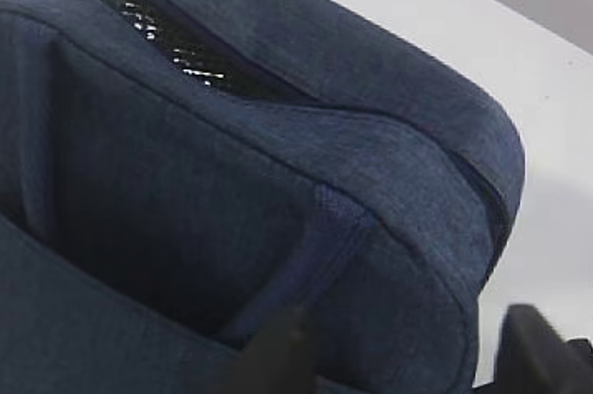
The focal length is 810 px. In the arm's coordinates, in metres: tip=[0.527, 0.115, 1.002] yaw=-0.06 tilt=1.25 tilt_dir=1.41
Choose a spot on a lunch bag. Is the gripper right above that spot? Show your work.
Lunch bag: pixel (161, 209)
Going straight down, the gripper lands: below the image
Gap right in the image: about -0.049 m
Gap up in the image: about 0.123 m
Image right, in the arm's axes = (cos(yaw), sin(yaw)) = (cos(-0.06), sin(-0.06)) = (0.998, -0.060)
Image up, in the arm's axes = (-sin(yaw), cos(yaw)) = (0.060, 0.998)
Move = gap right * image right + gap up * image up = -0.049 * (0.998, -0.060) + 0.123 * (0.060, 0.998) = (-0.042, 0.126) m
Goal = tip + move = (0.527, 0.115) + (-0.042, 0.126) = (0.485, 0.241) m
Length of the move = sqrt((-0.042)^2 + 0.126^2) = 0.133 m
Lined up (within 0.02 m)? 0.133 >= 0.02, so no
